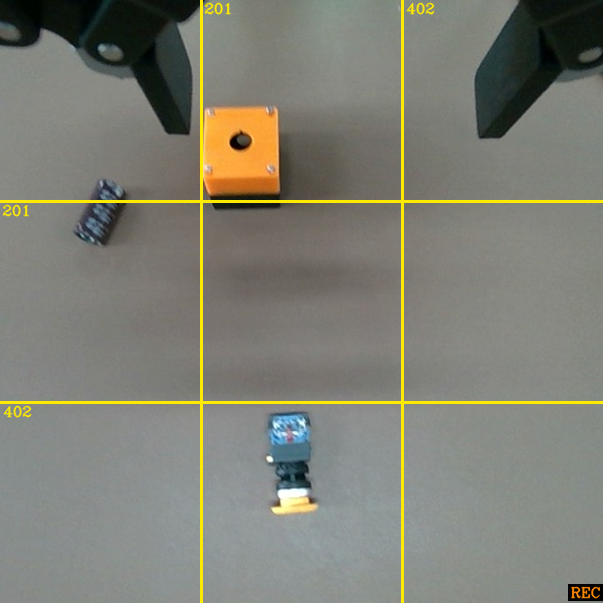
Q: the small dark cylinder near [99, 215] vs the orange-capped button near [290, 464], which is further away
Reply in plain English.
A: Between the small dark cylinder near [99, 215] and the orange-capped button near [290, 464], the greater distance from the camera belongs to the small dark cylinder.
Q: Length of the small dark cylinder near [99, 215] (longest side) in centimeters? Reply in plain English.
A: The longest measurement of the small dark cylinder near [99, 215] is around 6.6 cm.
